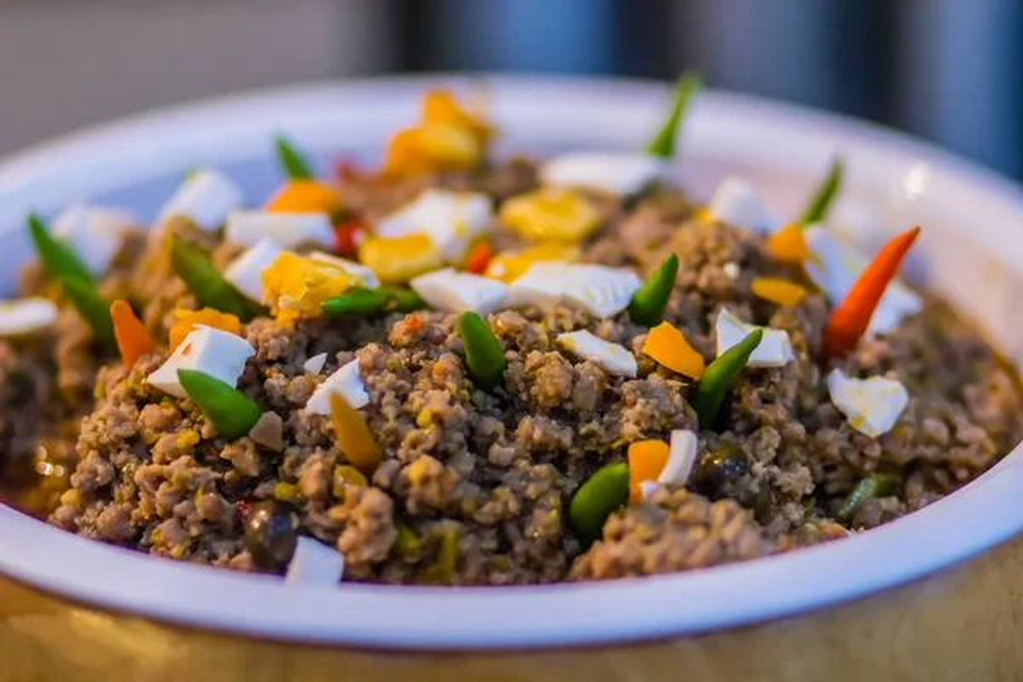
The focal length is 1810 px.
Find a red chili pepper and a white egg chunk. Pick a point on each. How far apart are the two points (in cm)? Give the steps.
Red chili pepper: pixel (865, 297), depth ≈ 34.3 cm
White egg chunk: pixel (575, 287), depth ≈ 33.3 cm
Difference across the image ≈ 5.5 cm
Depth difference = 34.3 - 33.3 = 1.0 cm
Total distance = √(difference across the image² + depth difference²) = √(5.5² + 1.0²) = 5.6 cm
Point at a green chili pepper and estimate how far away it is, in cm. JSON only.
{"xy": [722, 377], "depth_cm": 31.6}
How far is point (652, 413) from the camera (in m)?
0.31
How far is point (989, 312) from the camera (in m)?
0.39
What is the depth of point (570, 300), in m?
0.33
